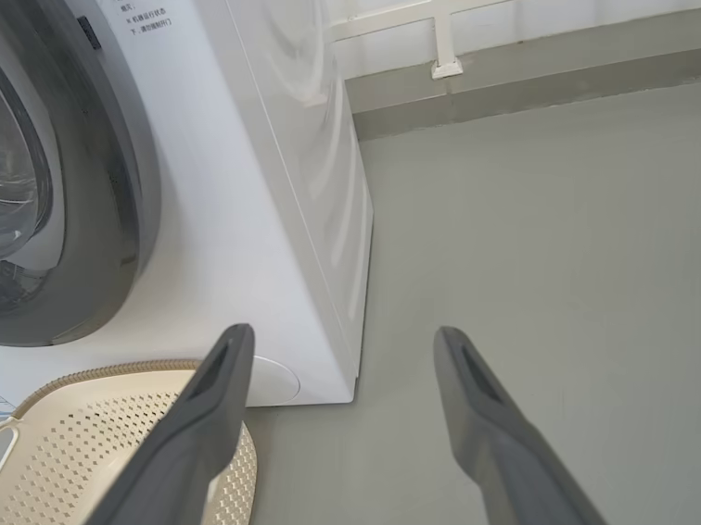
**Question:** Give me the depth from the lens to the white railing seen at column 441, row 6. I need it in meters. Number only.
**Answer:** 0.938

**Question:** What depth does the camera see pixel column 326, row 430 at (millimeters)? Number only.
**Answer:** 519

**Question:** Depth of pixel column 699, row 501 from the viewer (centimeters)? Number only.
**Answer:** 37.6

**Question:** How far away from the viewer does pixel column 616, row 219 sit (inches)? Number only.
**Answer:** 26.5

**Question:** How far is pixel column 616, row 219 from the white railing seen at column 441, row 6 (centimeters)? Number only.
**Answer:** 57.6

